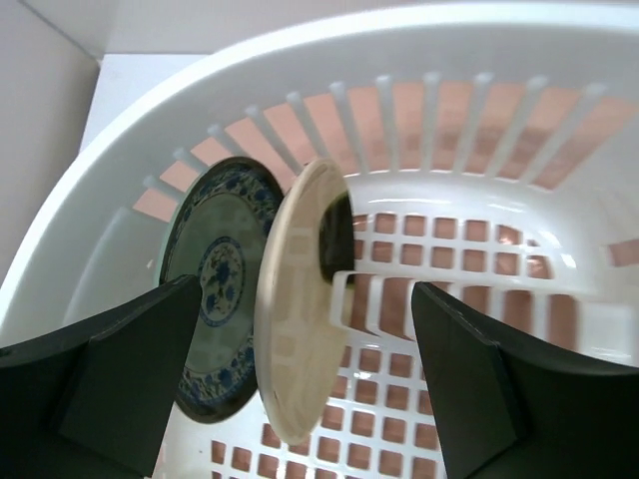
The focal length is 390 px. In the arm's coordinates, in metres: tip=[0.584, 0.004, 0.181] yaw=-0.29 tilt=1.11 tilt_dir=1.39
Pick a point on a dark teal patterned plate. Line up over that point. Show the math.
Dark teal patterned plate: at (223, 222)
Going straight down, the gripper lands at: (345, 304)
Error right in the picture ≈ -0.063 m
Error up in the picture ≈ 0.045 m
Picture right, in the arm's axes = (cos(yaw), sin(yaw)) = (cos(-0.29), sin(-0.29)) = (0.958, -0.286)
Picture up, in the arm's axes = (-sin(yaw), cos(yaw)) = (0.286, 0.958)
Move = error right × picture right + error up × picture up = -0.063 × (0.958, -0.286) + 0.045 × (0.286, 0.958) = (-0.047, 0.061) m
Target = tip + move = (0.584, 0.004) + (-0.047, 0.061) = (0.537, 0.065) m
Distance to move = √((-0.047)² + 0.061²) = 0.077 m
Lined up already (within 0.02 m)? 0.077 ≥ 0.02, so no
